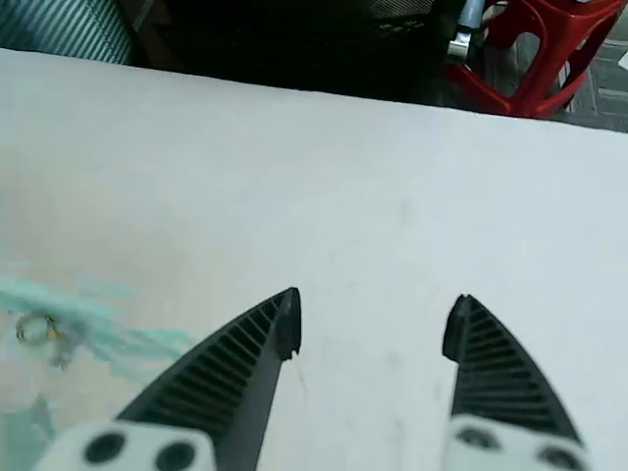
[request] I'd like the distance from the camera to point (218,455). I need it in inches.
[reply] I'd estimate 3.0 in.
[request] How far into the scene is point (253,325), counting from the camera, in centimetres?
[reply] Approximately 11.6 cm.
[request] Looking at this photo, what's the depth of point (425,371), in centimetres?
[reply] 33.2 cm from the camera.
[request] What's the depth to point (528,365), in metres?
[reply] Roughly 0.097 m.
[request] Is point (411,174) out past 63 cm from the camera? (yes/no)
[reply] no
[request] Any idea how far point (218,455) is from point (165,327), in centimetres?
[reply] ~28.1 cm
